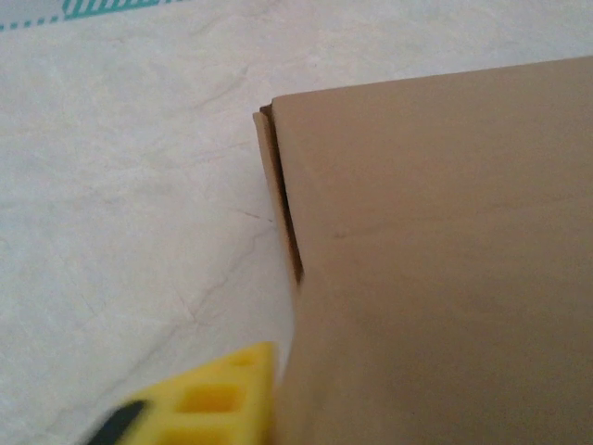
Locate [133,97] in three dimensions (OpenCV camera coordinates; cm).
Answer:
(-11.9, -9.5, 27.3)

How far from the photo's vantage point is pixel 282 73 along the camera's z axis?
0.929ft

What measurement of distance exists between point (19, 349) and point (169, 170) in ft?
0.413

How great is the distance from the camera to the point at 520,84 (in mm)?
176

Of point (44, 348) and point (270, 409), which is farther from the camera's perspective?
point (44, 348)

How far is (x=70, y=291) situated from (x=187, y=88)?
167 mm

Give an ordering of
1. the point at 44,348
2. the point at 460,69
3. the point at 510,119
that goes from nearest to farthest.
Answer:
the point at 510,119 → the point at 44,348 → the point at 460,69

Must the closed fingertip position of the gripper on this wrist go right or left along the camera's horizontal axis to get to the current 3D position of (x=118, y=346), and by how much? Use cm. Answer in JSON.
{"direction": "left", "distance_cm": 8.7}

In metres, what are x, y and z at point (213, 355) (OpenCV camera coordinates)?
(-0.038, 0.064, 0.176)

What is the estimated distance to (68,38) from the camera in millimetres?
317

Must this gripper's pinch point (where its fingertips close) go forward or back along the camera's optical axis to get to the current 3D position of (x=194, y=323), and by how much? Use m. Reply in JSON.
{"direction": "forward", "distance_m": 0.092}

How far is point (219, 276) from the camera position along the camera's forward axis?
19.7cm

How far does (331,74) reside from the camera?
281 millimetres

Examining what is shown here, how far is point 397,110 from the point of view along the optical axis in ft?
0.548

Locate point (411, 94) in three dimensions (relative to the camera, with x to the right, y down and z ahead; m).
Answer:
(0.059, -0.063, 0.177)

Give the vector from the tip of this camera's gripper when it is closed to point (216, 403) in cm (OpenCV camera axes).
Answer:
(-1.6, 0.0, -2.1)

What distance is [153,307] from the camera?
0.189 m

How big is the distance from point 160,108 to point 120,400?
0.194 meters

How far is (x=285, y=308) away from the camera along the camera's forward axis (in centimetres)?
18.7

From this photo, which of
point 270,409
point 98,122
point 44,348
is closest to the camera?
point 270,409

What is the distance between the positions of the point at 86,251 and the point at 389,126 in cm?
17.7

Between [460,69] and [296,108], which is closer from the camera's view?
[296,108]

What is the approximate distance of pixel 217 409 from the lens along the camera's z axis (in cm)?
7.2

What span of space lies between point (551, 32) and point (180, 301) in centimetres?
35.8

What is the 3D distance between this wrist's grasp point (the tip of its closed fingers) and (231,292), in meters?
0.104

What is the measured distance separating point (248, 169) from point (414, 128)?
4.45 inches

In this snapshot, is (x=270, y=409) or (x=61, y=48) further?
(x=61, y=48)
